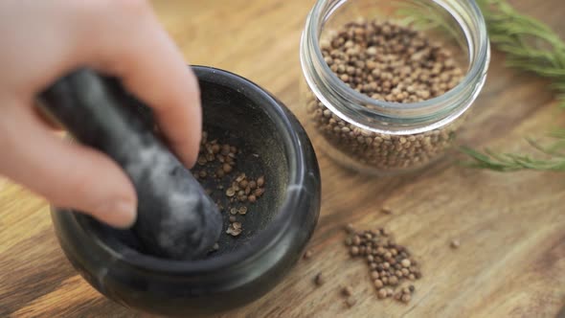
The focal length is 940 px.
range to the black stone pestle near (x=140, y=159) (centimetres) ... 39
